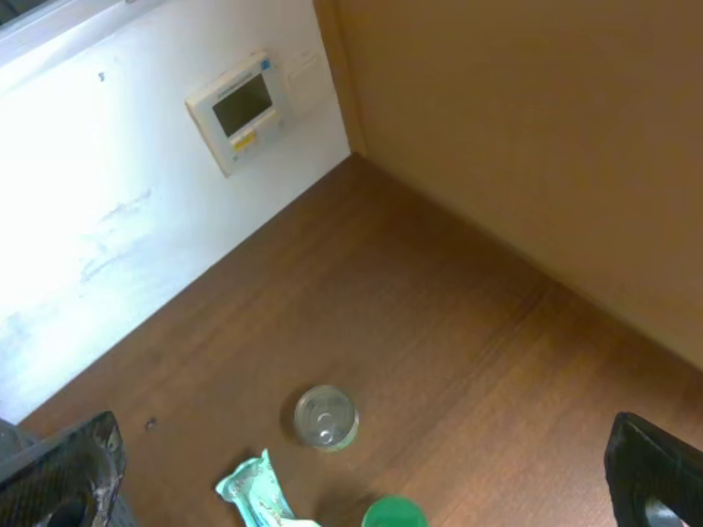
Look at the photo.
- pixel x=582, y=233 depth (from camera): 22.2 in.
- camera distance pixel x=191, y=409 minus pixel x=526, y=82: 6.4 in.
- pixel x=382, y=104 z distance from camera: 27.5 in.
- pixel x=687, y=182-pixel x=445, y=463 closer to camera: Pixel x=687, y=182.
